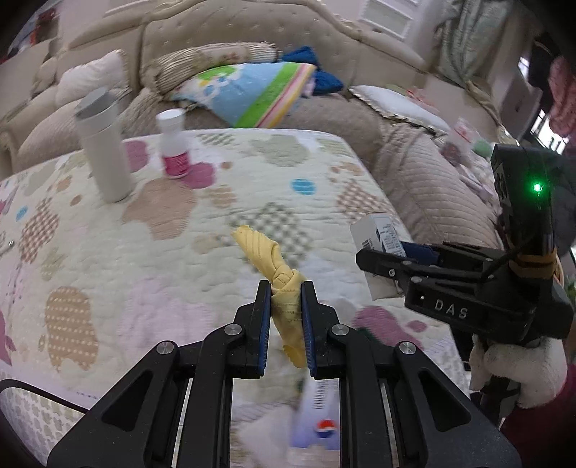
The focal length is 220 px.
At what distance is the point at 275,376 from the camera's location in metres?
0.189

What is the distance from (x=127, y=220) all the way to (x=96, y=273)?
90mm

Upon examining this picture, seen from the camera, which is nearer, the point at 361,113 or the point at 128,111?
the point at 128,111

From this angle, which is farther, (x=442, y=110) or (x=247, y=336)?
(x=442, y=110)

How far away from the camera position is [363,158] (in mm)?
1090

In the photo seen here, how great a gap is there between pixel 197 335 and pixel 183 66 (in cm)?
94.6

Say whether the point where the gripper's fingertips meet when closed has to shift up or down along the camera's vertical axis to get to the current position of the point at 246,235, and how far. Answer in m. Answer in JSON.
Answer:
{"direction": "up", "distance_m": 0.035}

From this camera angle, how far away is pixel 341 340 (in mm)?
73

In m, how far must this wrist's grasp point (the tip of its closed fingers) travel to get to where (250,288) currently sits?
0.120

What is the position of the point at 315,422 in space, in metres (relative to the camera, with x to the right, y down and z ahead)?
(0.030, 0.186, 0.161)

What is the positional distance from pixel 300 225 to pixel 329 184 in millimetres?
120

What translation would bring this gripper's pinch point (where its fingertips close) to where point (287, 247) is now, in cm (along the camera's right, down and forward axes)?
(0.4, -1.9, 15.4)

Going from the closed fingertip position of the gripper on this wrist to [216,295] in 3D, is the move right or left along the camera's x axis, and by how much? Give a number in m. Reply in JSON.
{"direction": "left", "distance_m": 0.075}

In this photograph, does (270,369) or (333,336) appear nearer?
(333,336)

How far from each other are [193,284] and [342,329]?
0.646 ft

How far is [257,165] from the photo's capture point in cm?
37.6

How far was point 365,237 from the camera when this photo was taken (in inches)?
6.97

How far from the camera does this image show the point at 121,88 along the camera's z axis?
910 mm

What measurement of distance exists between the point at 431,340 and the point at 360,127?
3.363 ft

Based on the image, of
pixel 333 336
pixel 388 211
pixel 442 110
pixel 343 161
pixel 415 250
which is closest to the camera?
pixel 333 336

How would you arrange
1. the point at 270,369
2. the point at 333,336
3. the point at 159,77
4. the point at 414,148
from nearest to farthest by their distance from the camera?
1. the point at 333,336
2. the point at 270,369
3. the point at 159,77
4. the point at 414,148

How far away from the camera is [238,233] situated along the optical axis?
14.3 centimetres

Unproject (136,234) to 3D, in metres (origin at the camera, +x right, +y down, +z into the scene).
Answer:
(-0.198, -0.001, 0.249)

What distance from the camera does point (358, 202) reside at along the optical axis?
1.205ft

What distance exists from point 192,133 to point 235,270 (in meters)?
0.332

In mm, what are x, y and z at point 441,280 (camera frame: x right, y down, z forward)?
(89, 26, 101)

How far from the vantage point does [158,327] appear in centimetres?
19.1
